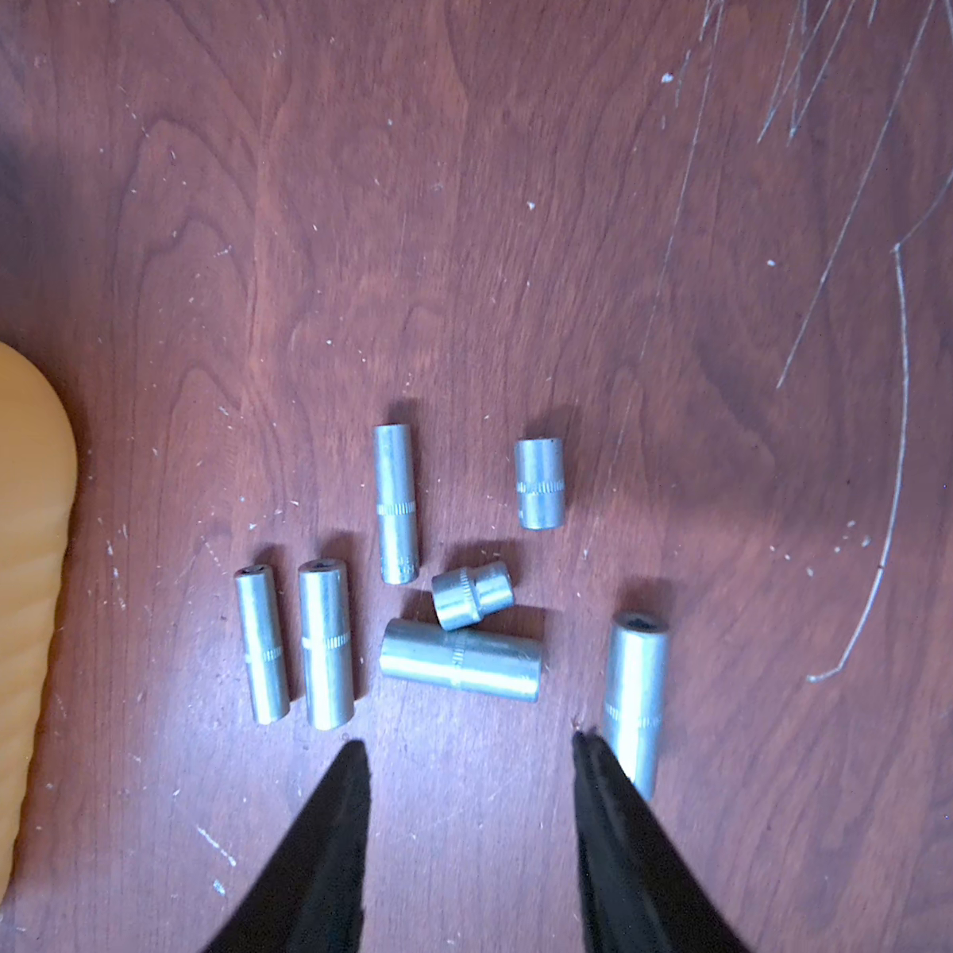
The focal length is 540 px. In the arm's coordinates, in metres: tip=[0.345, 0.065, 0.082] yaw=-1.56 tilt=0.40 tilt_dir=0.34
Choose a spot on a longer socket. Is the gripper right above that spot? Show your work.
Longer socket: at (390, 438)
Spot straight below the gripper: (515, 638)
Offset right in the image ~ -0.037 m
Offset up in the image ~ 0.053 m
Image right, in the arm's axes = (cos(yaw), sin(yaw)) = (cos(-1.56), sin(-1.56)) = (0.011, -1.000)
Image up, in the arm's axes = (-sin(yaw), cos(yaw)) = (1.000, 0.011)
Move = offset right * image right + offset up * image up = -0.037 * (0.011, -1.000) + 0.053 * (1.000, 0.011) = (0.053, 0.038) m
New position = tip + move = (0.345, 0.065) + (0.053, 0.038) = (0.398, 0.103) m
Length of the move = sqrt(0.053**2 + 0.038**2) = 0.065 m
Lined up (within 0.02 m)? 0.065 >= 0.02, so no
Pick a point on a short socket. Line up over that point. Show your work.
Short socket: at (469, 593)
Spot straight below the gripper: (515, 638)
Offset right in the image ~ -0.013 m
Offset up in the image ~ 0.012 m
Image right, in the arm's axes = (cos(yaw), sin(yaw)) = (cos(-1.56), sin(-1.56)) = (0.011, -1.000)
Image up, in the arm's axes = (-sin(yaw), cos(yaw)) = (1.000, 0.011)
Move = offset right * image right + offset up * image up = -0.013 * (0.011, -1.000) + 0.012 * (1.000, 0.011) = (0.012, 0.013) m
New position = tip + move = (0.345, 0.065) + (0.012, 0.013) = (0.357, 0.078) m
Length of the move = sqrt(0.012**2 + 0.013**2) = 0.018 m
Already lined up (within 0.02 m)? 0.018 < 0.02, so yes
